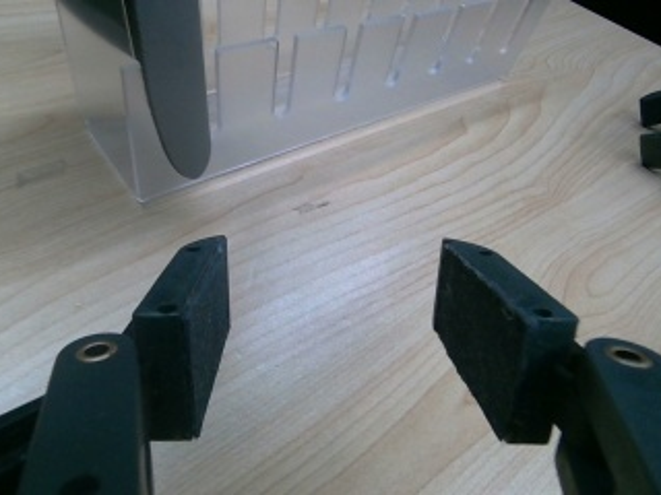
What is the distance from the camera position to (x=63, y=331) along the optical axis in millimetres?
190

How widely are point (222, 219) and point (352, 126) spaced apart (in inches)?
5.03

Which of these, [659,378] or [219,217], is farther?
[219,217]

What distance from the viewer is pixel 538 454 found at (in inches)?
8.56

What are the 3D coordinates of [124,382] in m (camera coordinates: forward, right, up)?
(0.061, -0.029, -0.019)

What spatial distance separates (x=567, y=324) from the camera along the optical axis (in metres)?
0.077

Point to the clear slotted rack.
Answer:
(308, 83)

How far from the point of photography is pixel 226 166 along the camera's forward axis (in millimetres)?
274

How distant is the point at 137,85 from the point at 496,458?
234mm

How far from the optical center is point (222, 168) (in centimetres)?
27.4

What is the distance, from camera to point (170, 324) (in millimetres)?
73

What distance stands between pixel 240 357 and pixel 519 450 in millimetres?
137

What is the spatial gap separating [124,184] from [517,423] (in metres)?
0.244

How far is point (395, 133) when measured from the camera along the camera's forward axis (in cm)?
34.6

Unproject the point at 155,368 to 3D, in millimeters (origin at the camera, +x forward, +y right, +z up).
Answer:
(75, -30, -21)

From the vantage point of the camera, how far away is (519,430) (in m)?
0.083
